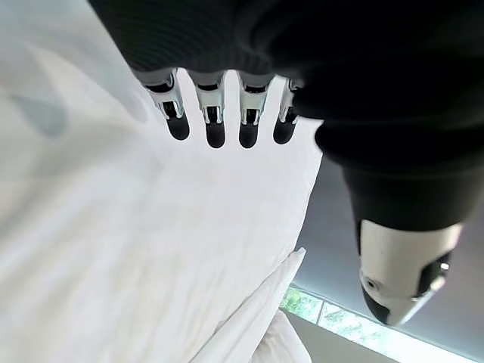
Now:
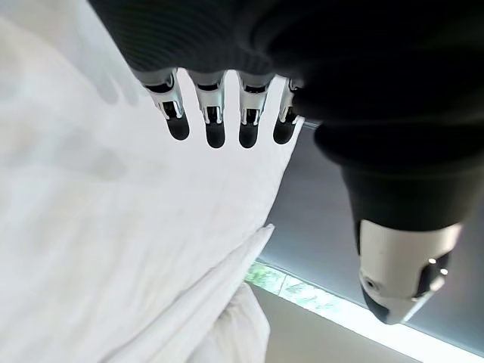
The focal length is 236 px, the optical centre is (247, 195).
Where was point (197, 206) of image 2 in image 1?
[233, 238]
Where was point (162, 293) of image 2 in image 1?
[205, 324]
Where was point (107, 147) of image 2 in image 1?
[163, 201]
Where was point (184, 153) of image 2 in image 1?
[221, 195]
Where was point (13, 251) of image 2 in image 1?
[97, 293]
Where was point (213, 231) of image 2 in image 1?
[247, 260]
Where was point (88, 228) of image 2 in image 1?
[149, 269]
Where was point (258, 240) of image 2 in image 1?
[290, 266]
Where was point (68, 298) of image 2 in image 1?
[132, 331]
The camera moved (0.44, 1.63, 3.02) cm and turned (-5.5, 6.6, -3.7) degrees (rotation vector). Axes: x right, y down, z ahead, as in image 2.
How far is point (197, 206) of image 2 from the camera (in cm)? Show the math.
In image 1: (233, 238)
Lens distortion: small
Corrected for the turn = (233, 238) rotated by (5.5, -6.6, 3.7) degrees = (204, 213)
Disparity in x = 204 - 197 = 7 px, too small to triangulate
Estimated depth ≈ 39.1 cm
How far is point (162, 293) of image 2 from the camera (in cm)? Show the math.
In image 1: (205, 324)
Lens distortion: small
Corrected for the turn = (205, 324) rotated by (5.5, -6.6, 3.7) degrees = (171, 295)
Disparity in x = 171 - 162 = 9 px, too small to triangulate
Estimated depth ≈ 38.9 cm
